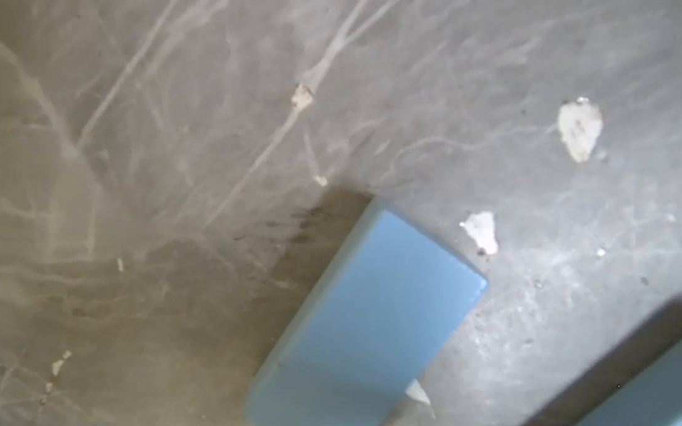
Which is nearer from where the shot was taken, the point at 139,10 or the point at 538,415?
the point at 139,10

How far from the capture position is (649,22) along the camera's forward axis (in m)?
0.10

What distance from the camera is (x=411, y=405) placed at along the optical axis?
11.7 centimetres

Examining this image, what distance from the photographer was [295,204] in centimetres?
10.5

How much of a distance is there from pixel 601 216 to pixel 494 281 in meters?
0.03

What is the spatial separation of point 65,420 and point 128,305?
0.143 ft

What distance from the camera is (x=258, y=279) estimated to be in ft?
0.36

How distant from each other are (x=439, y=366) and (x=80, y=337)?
0.10 metres

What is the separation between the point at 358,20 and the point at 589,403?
0.357 feet

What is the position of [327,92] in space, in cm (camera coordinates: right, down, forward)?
(-0.4, -2.7, 10.1)

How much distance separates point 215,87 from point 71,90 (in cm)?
3.8

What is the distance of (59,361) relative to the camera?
0.363 ft

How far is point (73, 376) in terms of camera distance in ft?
0.37

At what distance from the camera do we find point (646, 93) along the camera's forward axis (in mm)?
104

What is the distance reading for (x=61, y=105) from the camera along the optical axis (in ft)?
0.32

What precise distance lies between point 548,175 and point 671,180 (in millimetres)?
26

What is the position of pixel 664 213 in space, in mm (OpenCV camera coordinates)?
(73, 0, 109)

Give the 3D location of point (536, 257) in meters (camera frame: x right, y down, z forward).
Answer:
(0.046, 0.011, 0.110)

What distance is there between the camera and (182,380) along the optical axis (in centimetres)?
11.3
